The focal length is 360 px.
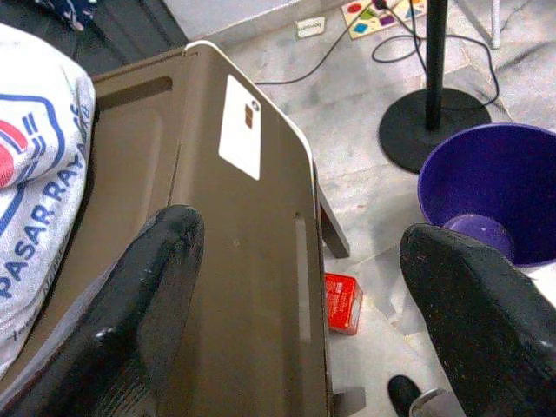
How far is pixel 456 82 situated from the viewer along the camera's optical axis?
3.388ft

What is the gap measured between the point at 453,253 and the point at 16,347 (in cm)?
32.2

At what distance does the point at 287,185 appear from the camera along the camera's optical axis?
39.9cm

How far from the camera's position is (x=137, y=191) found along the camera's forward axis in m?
0.306

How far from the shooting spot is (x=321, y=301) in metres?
0.398

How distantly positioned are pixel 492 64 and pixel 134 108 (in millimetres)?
1069

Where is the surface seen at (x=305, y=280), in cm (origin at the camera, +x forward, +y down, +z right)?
(37.8, 7.3, 2.8)

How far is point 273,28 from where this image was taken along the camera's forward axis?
1.383 metres

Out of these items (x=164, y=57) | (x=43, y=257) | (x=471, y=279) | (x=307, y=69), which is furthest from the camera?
(x=307, y=69)

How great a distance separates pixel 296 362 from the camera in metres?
0.323

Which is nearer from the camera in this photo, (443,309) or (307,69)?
(443,309)

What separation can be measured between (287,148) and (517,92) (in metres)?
0.874

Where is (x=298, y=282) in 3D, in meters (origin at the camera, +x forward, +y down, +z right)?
(0.365, 0.073, 0.020)

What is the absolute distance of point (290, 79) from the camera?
125.7 cm

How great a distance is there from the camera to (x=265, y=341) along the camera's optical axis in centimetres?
29.1

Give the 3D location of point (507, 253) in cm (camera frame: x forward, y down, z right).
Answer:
(79.7, 9.3, 51.8)

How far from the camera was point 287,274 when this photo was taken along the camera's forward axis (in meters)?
0.349

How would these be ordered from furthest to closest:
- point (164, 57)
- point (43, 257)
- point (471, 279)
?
1. point (164, 57)
2. point (43, 257)
3. point (471, 279)

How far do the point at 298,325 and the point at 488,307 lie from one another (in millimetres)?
294

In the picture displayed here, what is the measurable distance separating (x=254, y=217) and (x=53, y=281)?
0.583ft

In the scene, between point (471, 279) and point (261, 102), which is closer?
point (471, 279)

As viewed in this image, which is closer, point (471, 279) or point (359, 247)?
point (471, 279)

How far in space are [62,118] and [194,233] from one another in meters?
0.272
